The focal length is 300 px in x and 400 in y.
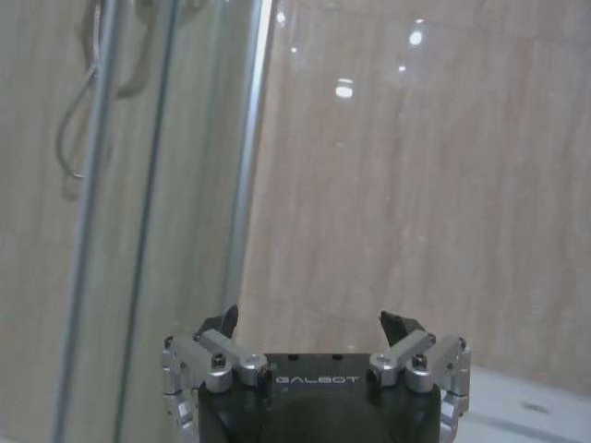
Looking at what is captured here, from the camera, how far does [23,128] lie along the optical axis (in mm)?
839

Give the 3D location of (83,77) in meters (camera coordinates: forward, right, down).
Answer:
(0.821, -0.586, -0.307)

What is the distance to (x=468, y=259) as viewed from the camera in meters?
0.70

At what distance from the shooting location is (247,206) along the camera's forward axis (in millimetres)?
750

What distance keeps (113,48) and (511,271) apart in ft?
2.73

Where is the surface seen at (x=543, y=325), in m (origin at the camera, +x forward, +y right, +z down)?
(0.680, 0.575, 0.173)

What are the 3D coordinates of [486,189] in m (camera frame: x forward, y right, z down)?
(0.707, 0.457, -0.065)

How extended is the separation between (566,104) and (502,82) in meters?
0.15

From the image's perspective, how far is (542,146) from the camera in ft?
2.28

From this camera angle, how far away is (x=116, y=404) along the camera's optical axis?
406mm

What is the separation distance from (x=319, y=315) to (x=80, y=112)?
76.5 centimetres

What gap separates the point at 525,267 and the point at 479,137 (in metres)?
0.25

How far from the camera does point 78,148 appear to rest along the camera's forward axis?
813 mm

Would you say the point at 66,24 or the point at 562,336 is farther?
the point at 66,24

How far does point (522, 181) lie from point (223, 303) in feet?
2.48

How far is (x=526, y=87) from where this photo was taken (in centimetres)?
70.6

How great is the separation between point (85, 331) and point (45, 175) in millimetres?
705

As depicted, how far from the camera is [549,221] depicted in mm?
688

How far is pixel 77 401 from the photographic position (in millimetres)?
330
